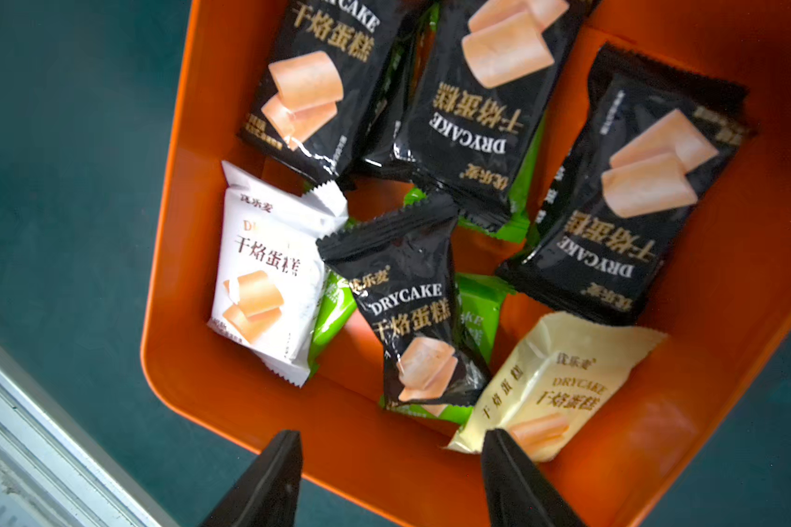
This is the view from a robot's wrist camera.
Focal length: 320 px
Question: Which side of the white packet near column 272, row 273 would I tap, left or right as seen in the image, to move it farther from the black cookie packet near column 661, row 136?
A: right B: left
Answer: A: right

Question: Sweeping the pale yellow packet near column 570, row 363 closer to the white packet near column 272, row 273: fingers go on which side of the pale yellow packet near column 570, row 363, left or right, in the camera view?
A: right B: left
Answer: A: right

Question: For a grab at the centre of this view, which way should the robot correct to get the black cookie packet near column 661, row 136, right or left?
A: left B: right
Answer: B: right

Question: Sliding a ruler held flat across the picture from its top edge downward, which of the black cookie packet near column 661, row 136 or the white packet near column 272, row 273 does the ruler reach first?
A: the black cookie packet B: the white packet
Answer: A: the black cookie packet

